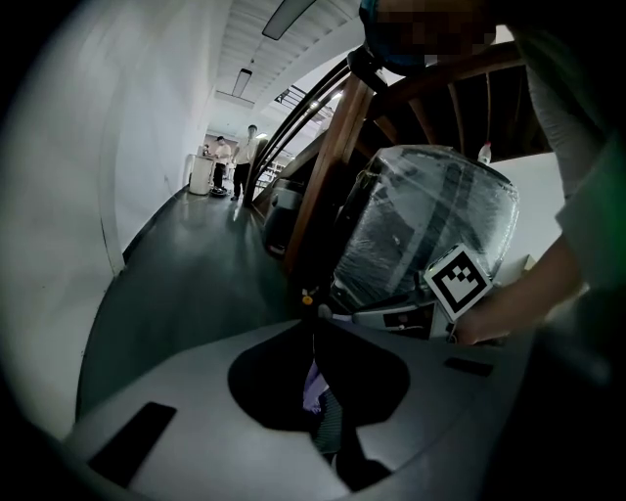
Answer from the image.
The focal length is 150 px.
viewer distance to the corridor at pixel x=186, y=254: 37 in
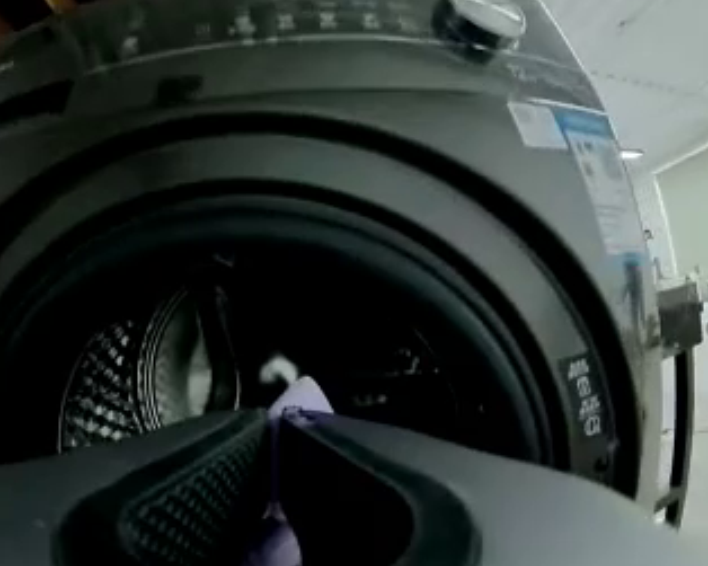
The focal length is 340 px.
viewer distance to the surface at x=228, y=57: 6 in
